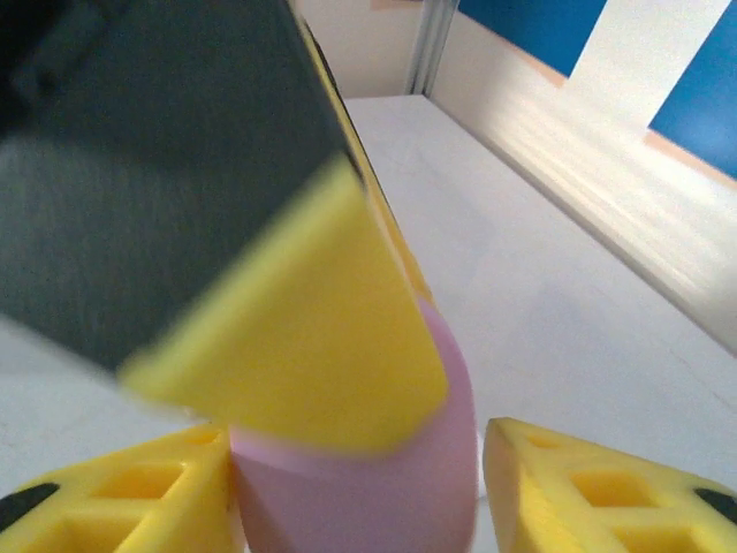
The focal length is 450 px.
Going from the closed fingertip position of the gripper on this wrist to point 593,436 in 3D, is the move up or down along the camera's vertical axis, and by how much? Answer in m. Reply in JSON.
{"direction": "down", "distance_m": 0.094}

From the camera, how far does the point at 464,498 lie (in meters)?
0.075

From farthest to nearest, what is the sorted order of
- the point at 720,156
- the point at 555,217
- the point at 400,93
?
1. the point at 400,93
2. the point at 555,217
3. the point at 720,156

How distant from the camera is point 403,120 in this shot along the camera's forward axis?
2.289 ft

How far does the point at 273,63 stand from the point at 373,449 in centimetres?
5.1

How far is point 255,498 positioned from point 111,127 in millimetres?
58

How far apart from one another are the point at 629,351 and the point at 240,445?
1.493 ft

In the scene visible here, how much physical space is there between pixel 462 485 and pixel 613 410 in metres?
0.371

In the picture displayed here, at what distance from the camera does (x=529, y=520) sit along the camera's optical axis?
0.071 metres

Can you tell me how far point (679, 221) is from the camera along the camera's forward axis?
50.0 cm

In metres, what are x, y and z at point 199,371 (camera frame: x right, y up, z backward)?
(-0.018, -0.010, -0.048)

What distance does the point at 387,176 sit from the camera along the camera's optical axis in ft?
1.879

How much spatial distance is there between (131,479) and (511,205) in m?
0.570

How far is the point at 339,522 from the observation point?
69 mm

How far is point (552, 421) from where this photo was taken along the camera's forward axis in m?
0.363

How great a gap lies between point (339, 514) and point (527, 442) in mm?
34

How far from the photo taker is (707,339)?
465 mm

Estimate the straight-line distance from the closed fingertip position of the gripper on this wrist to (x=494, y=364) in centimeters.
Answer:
32.1

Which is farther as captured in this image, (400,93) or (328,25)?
(400,93)

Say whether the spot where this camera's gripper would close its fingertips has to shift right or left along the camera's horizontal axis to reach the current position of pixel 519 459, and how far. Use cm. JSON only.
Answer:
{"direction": "right", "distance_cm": 2.4}

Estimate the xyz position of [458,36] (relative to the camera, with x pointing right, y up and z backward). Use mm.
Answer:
(149, 387, -724)

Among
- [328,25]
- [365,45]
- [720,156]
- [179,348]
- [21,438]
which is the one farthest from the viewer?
[365,45]

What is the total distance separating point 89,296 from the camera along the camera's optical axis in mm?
50

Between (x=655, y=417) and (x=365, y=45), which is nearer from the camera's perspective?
(x=655, y=417)

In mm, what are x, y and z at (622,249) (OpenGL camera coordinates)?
(322, 34, -564)

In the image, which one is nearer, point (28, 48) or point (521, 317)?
point (28, 48)

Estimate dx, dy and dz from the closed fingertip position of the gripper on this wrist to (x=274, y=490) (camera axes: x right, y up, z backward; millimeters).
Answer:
(-16, 1, 24)
